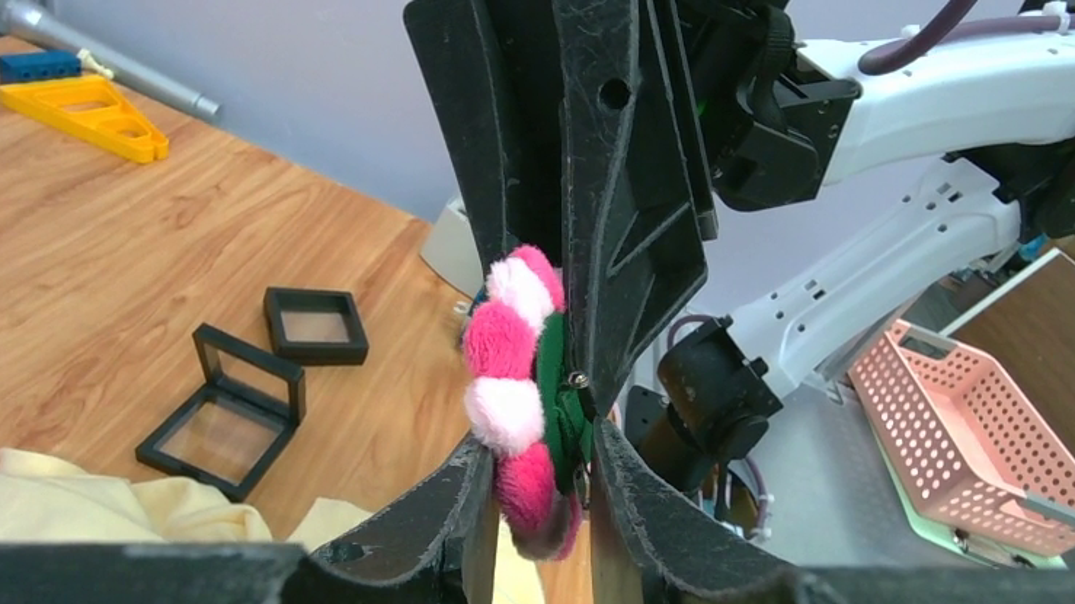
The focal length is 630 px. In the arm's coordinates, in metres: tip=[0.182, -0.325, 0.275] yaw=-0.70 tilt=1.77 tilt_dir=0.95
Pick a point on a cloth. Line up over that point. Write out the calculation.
Cloth: pixel (38, 501)
Where the gripper would land: (546, 428)
Error right in the picture ≈ -0.157 m
Error up in the picture ≈ 0.053 m, after correcting for the viewing angle (in raw pixels, the point is below the landing spot)
Picture right, in the arm's axes = (cos(yaw), sin(yaw)) = (cos(-0.70), sin(-0.70)) = (0.765, -0.644)
Picture up, in the arm's axes = (-sin(yaw), cos(yaw)) = (0.644, 0.765)
Move = error right * picture right + error up * picture up = -0.157 * (0.765, -0.644) + 0.053 * (0.644, 0.765) = (-0.086, 0.142) m
Target = tip + move = (0.182, -0.325) + (-0.086, 0.142) = (0.096, -0.183) m
Distance to move = sqrt((-0.086)^2 + 0.142^2) = 0.166 m
Lined up already (within 0.02 m)? 0.166 >= 0.02, so no
